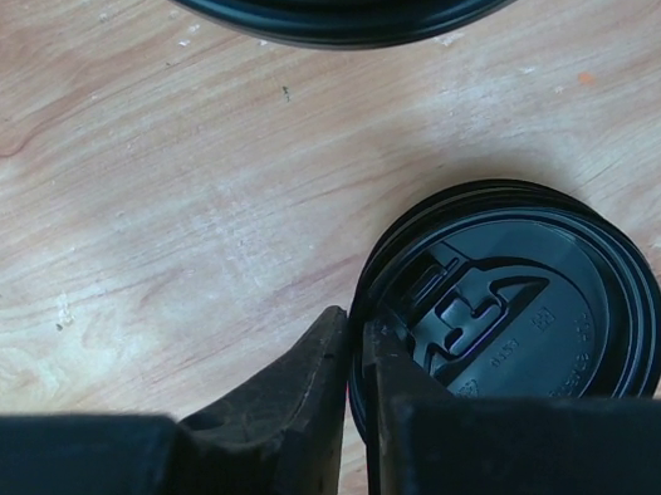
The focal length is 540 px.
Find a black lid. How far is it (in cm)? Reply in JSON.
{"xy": [509, 285], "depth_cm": 16.1}
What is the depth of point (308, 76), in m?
0.172
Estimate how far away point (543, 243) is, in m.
0.161
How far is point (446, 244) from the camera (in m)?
0.157
